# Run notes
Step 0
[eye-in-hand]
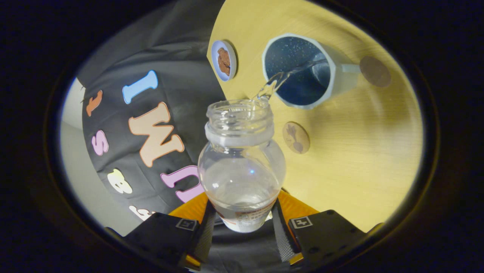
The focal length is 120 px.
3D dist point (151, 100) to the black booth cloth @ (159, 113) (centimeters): 12.0
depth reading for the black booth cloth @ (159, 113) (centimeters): 58.8
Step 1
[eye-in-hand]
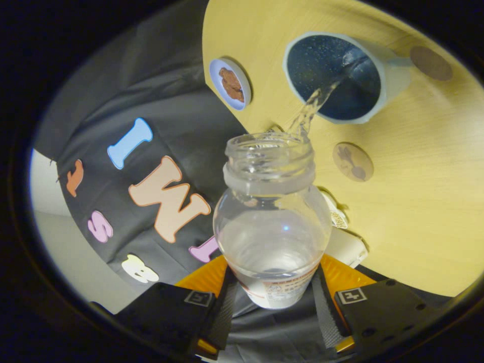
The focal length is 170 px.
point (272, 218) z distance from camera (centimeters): 7.4
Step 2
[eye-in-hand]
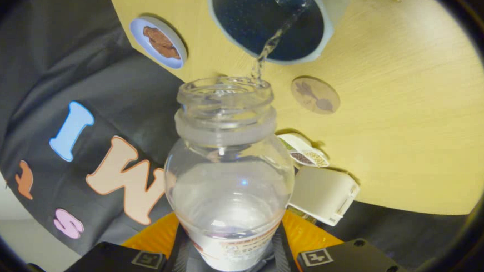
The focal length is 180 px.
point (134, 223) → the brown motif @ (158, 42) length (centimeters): 80.9
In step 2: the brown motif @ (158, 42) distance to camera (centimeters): 35.0
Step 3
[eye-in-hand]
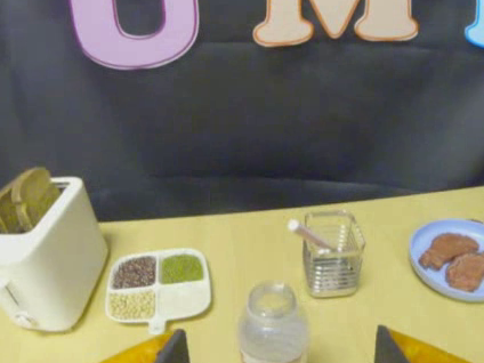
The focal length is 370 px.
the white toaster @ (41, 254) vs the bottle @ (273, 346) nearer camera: bottle
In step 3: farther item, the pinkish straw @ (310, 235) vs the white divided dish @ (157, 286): white divided dish
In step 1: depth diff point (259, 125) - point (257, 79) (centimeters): 18.9
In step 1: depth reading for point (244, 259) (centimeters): 7.8
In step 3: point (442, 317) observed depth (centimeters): 41.7
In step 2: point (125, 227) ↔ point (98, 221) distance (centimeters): 15.4
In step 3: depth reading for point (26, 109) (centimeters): 70.7
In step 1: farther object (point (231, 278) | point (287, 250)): point (231, 278)
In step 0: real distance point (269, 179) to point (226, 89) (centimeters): 57.4
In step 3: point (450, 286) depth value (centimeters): 45.0
